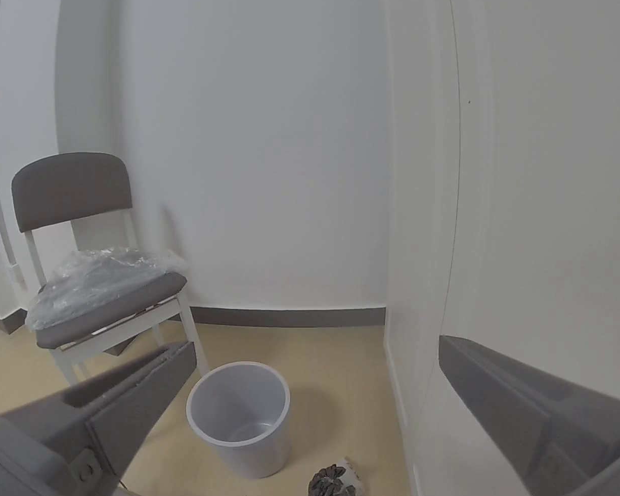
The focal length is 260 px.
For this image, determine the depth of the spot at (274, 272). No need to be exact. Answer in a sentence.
In this image, the depth of the spot at (274, 272) is roughly 1.03 metres.
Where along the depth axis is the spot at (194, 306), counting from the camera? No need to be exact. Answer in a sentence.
Along the camera's viewing axis, the spot at (194, 306) is 1.12 metres out.
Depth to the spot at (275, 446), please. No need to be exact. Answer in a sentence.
The spot at (275, 446) appears at a camera distance of 0.50 metres.
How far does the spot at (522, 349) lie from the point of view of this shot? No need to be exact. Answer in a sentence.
The distance from the camera to the spot at (522, 349) is 0.17 metres.
